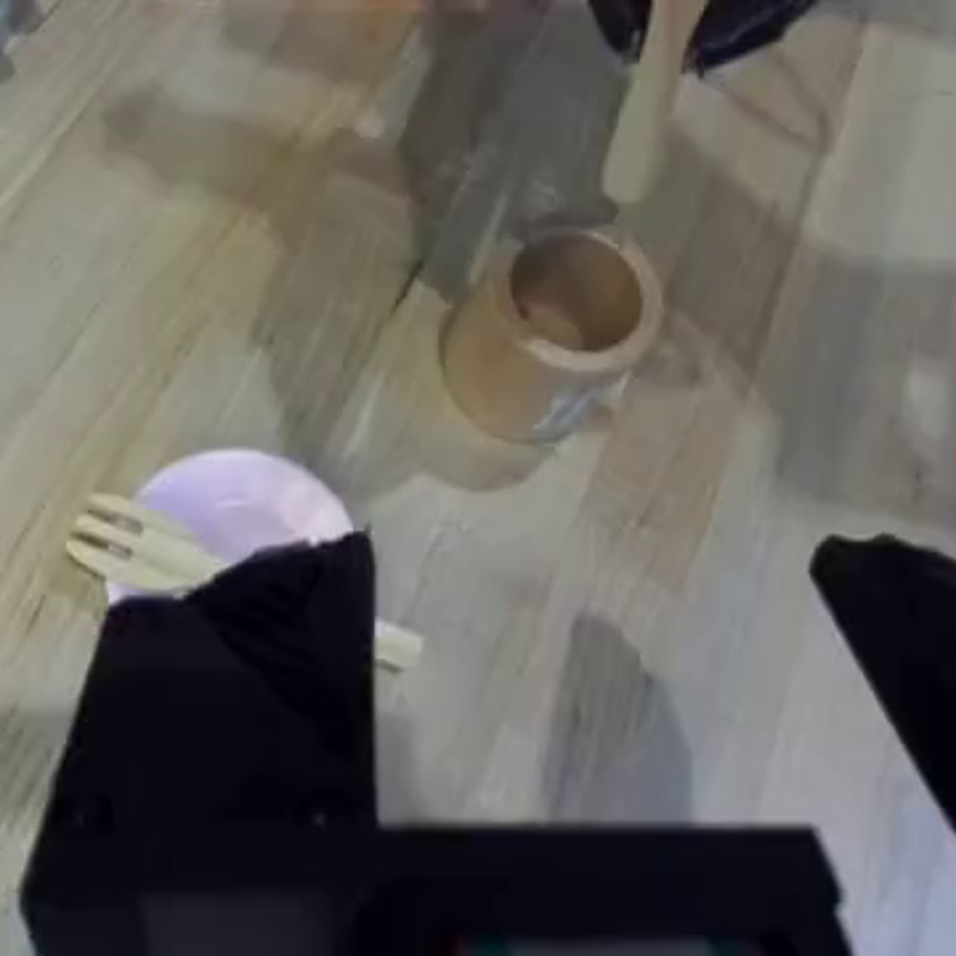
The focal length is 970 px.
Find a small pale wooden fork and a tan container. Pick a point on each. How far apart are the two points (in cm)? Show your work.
Small pale wooden fork: pixel (134, 545), depth: about 29.1 cm
Tan container: pixel (548, 362), depth: about 29.8 cm
Offset across the image: about 13.8 cm
Depth offset = 29.8 - 29.1 = 0.7 cm
Distance = sqrt(offset across the image^2 + depth offset^2) = sqrt(13.8^2 + 0.7^2) = 13.8 cm
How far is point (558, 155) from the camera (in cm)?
39.5
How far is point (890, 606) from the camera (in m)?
0.146
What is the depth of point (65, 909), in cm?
12.6
